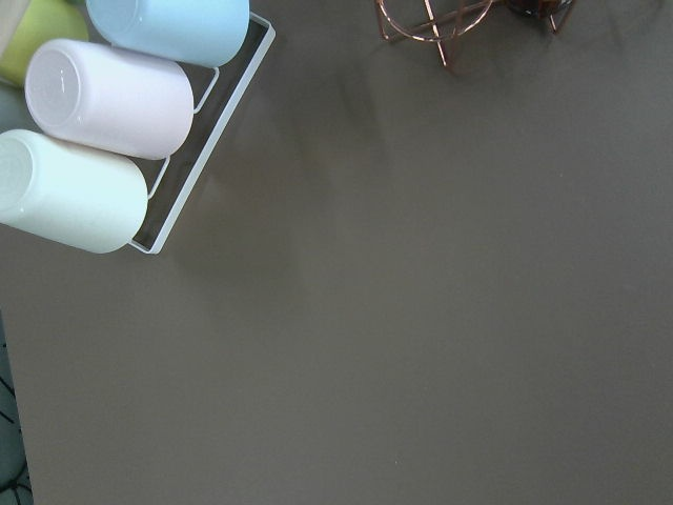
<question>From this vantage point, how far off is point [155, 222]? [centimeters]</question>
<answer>44.7</answer>
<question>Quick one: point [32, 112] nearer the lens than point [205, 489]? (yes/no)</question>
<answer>yes</answer>
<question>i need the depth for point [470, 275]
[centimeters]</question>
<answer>40.0</answer>
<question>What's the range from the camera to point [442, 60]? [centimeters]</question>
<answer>41.0</answer>
